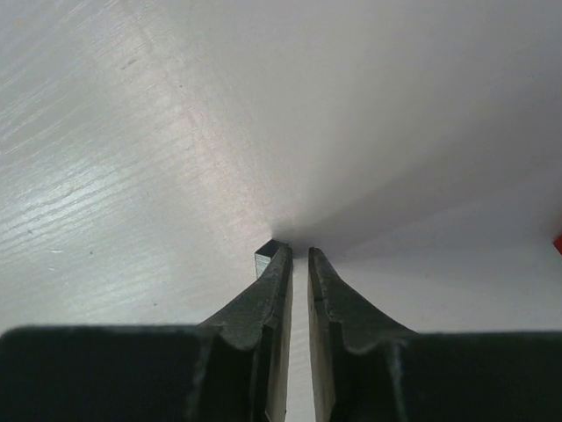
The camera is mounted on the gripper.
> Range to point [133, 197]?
Around 0.161 metres.
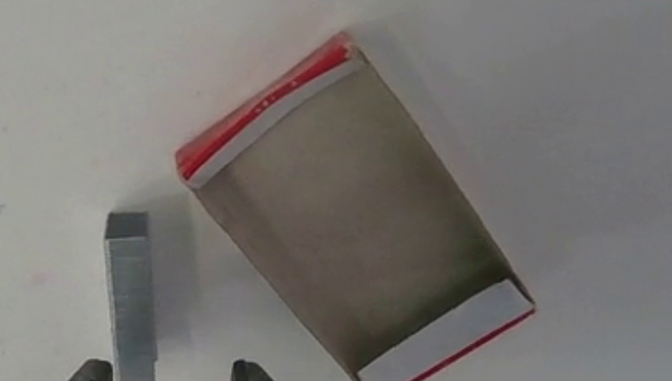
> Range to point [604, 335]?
Around 0.185 metres.
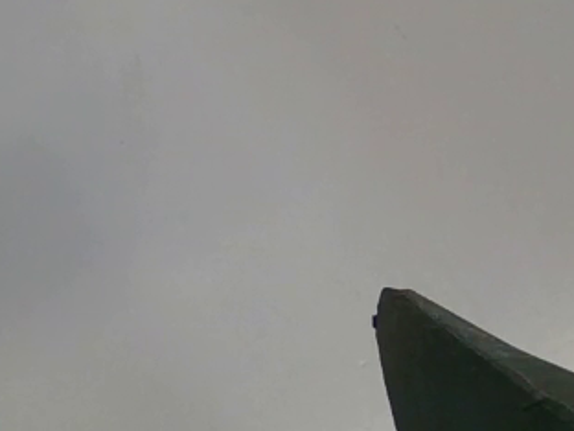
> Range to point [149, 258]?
Around 0.291 metres.
